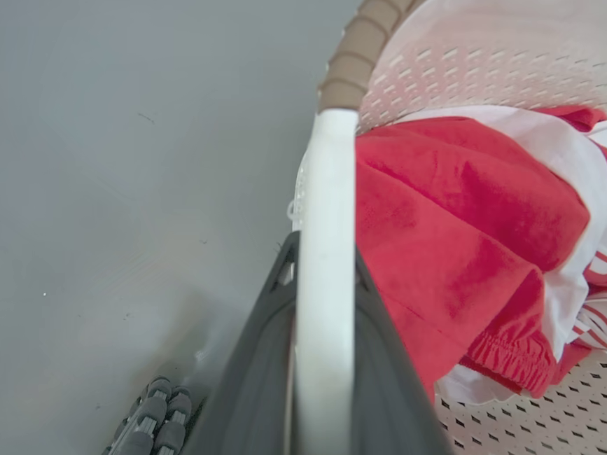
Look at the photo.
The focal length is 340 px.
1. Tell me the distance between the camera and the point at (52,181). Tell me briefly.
Roughly 0.302 m.
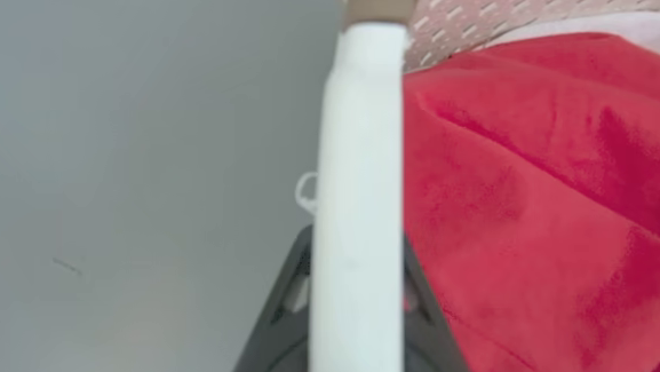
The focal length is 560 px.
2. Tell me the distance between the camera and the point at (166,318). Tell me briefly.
Roughly 0.277 m.
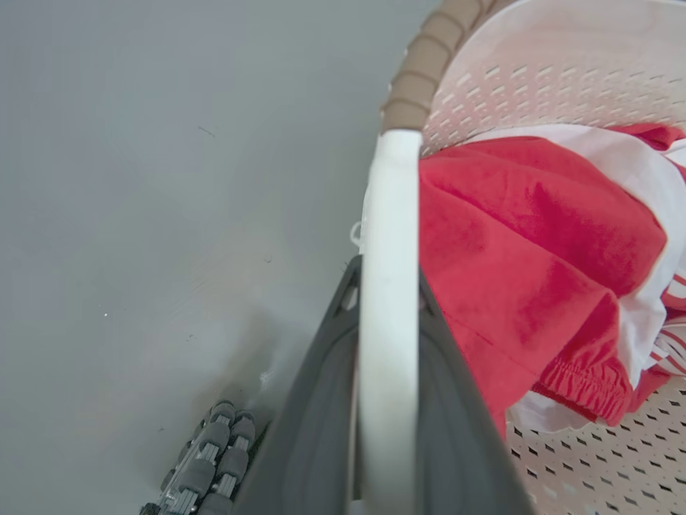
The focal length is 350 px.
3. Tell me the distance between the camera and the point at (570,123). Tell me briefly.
Roughly 0.190 m.
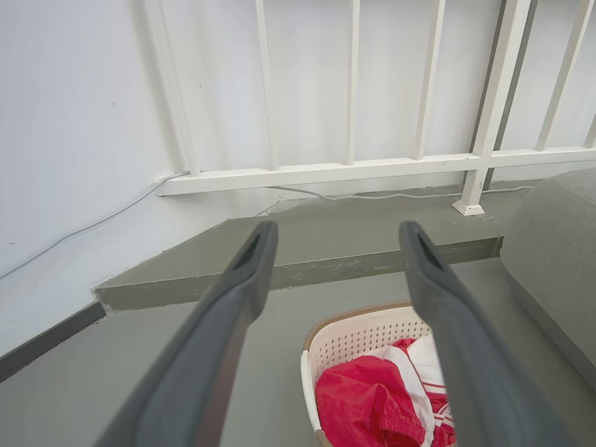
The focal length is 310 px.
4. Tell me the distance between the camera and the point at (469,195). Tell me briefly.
Roughly 0.874 m.
